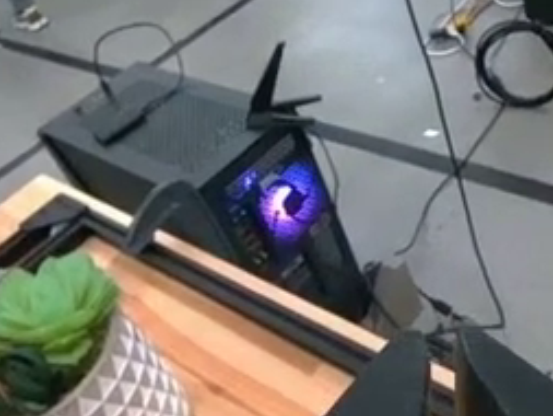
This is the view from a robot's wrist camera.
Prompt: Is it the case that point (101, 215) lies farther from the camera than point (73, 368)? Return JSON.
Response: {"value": true}

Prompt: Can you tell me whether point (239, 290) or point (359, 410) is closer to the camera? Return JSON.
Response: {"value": "point (359, 410)"}

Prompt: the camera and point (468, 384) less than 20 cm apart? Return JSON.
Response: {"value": true}

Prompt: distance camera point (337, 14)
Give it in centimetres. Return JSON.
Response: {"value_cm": 309.5}

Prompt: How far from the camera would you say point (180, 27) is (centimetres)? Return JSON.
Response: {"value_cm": 353.2}

